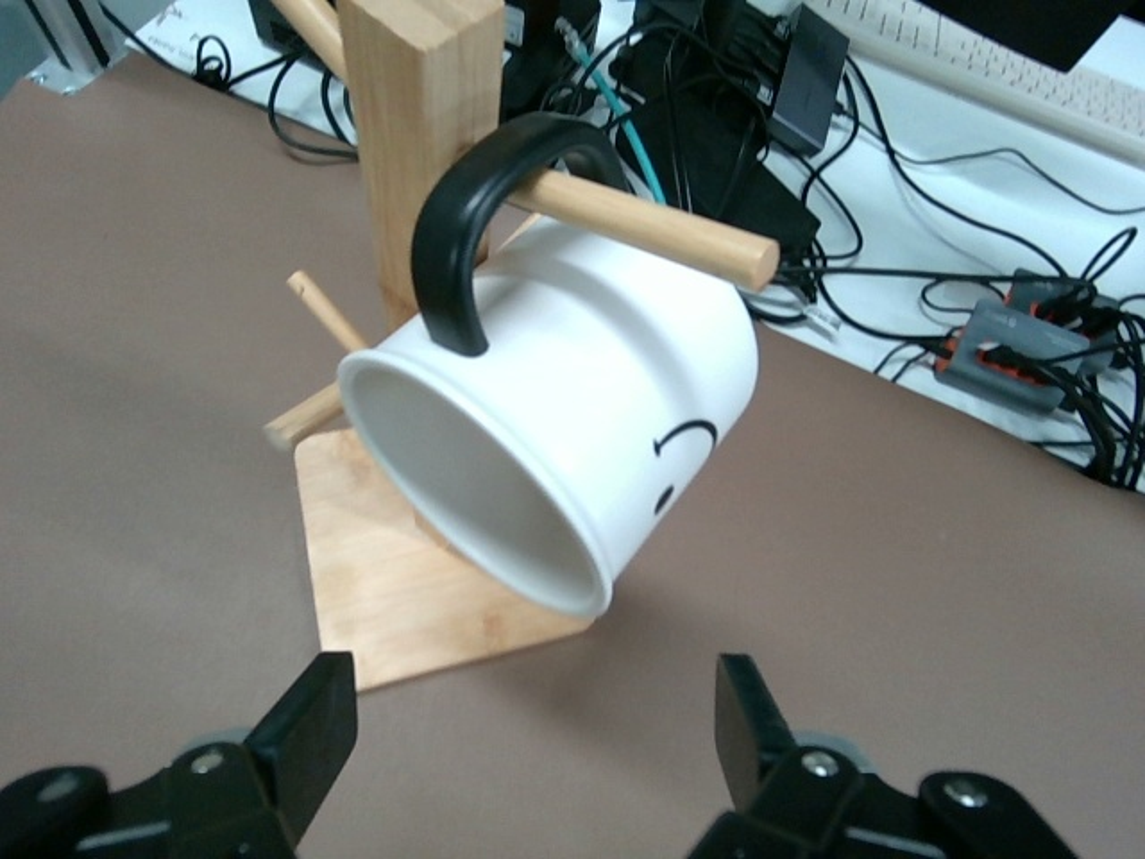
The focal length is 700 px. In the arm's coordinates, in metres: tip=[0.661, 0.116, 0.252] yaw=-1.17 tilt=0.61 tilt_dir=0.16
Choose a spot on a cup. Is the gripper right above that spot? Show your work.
Cup: at (546, 410)
Going straight down, the gripper lands at: (490, 765)
Gap right in the image: about -0.003 m
Gap up in the image: about 0.055 m
Image right, in the arm's axes = (cos(yaw), sin(yaw)) = (cos(-1.17), sin(-1.17)) = (0.390, -0.921)
Image up, in the arm's axes = (-sin(yaw), cos(yaw)) = (0.921, 0.390)
Move = gap right * image right + gap up * image up = -0.003 * (0.390, -0.921) + 0.055 * (0.921, 0.390) = (0.049, 0.024) m
Target = tip + move = (0.661, 0.116) + (0.049, 0.024) = (0.710, 0.140) m
Length of the move = sqrt(0.049^2 + 0.024^2) = 0.055 m
Lined up (within 0.02 m)? 0.055 >= 0.02, so no
